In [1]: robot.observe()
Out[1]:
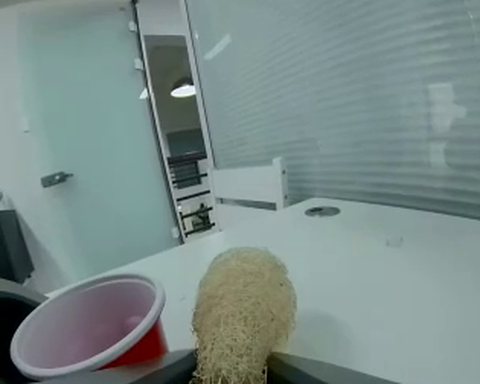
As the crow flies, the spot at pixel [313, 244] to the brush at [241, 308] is 8.8 inches.
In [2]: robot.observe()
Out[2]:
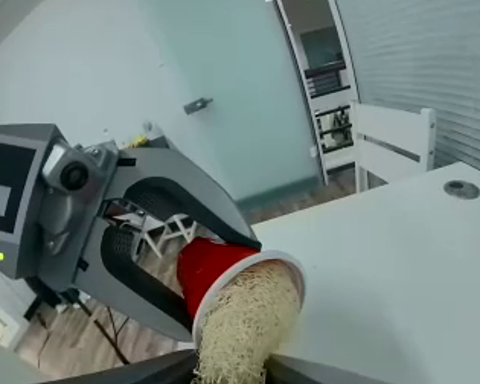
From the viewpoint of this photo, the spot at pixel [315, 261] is 12.1 inches away.
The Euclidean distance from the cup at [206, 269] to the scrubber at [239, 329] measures 1.9 inches.
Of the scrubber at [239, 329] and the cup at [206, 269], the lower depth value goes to the scrubber.
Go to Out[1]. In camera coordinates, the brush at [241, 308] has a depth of 3.6 inches.
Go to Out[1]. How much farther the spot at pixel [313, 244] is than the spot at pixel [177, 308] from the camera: 3.7 inches.
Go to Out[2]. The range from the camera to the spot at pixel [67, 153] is 4.4 inches.
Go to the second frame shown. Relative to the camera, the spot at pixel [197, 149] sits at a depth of 72.8 inches.
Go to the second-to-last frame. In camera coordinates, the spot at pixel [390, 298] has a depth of 6.3 inches.
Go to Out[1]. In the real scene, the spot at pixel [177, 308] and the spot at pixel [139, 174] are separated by 64.6 inches, point to point.
